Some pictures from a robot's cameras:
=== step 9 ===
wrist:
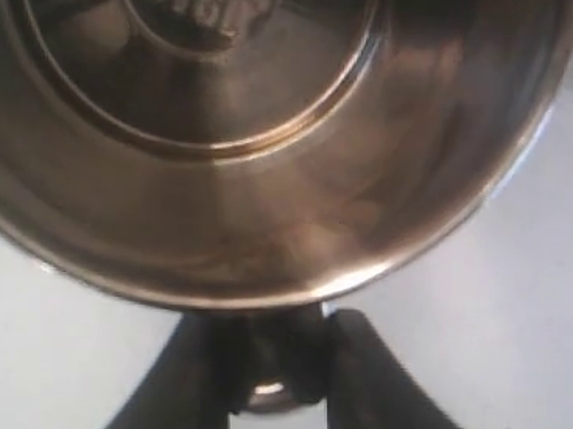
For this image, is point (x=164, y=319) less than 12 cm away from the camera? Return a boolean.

false

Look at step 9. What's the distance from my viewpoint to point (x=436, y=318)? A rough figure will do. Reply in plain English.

Approximately 23 cm.

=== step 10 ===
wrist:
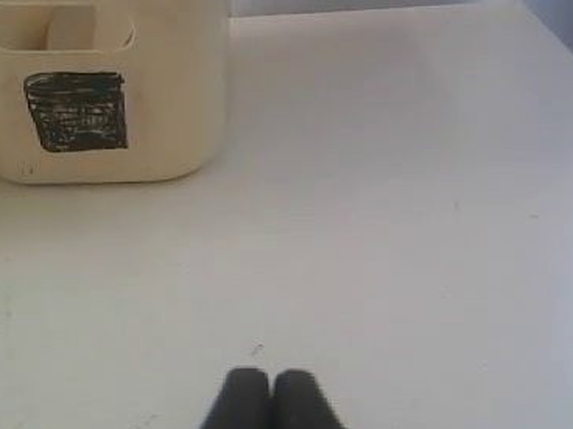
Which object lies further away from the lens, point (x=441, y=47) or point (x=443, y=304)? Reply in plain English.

Farther: point (x=441, y=47)

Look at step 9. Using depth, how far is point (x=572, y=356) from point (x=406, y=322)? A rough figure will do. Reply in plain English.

approx 5 cm

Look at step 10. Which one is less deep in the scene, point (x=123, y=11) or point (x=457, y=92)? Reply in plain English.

point (x=123, y=11)

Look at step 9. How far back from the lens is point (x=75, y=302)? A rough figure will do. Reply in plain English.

That's 20 cm.

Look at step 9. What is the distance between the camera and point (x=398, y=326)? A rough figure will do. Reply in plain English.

Maybe 22 cm.

